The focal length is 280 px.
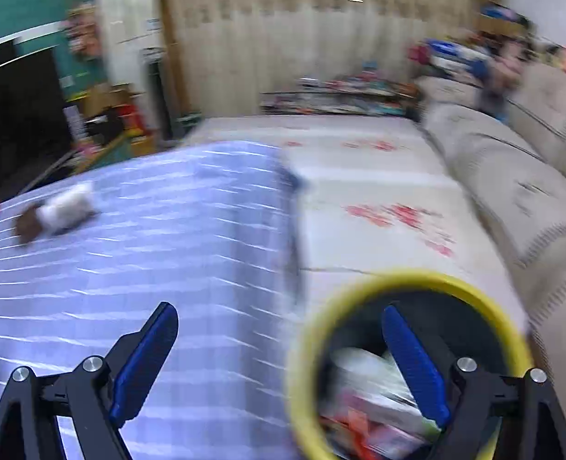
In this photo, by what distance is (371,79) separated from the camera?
219.1cm

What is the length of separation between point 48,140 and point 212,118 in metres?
1.551

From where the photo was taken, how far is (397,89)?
210.0 centimetres

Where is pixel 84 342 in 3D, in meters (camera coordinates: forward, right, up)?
(0.180, -0.165, -0.094)

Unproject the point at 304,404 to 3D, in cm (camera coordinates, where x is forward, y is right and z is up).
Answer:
(18.5, 1.7, -13.2)

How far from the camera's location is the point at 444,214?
3.534ft

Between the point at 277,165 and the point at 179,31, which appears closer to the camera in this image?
the point at 277,165

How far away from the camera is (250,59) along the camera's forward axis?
7.576ft

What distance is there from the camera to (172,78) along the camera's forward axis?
6.984 feet

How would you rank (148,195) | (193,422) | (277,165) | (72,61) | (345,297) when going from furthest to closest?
1. (72,61)
2. (277,165)
3. (148,195)
4. (345,297)
5. (193,422)

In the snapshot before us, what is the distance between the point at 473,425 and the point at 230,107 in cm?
292.5

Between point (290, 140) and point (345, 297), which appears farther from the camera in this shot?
point (290, 140)

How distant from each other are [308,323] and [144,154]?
7.578 feet

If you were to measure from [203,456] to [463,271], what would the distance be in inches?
38.39

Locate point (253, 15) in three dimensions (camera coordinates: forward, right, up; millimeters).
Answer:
(2019, -264, 1938)

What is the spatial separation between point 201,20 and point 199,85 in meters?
0.688

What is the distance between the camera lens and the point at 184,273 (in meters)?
0.237

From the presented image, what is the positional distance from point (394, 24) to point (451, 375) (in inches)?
109.99

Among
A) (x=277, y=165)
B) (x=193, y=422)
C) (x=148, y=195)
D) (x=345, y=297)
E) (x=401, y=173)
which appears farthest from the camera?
(x=401, y=173)

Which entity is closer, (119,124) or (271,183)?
(271,183)

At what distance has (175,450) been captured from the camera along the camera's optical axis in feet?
0.406

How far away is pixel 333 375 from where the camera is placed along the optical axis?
29.4 cm

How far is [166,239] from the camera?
273 mm
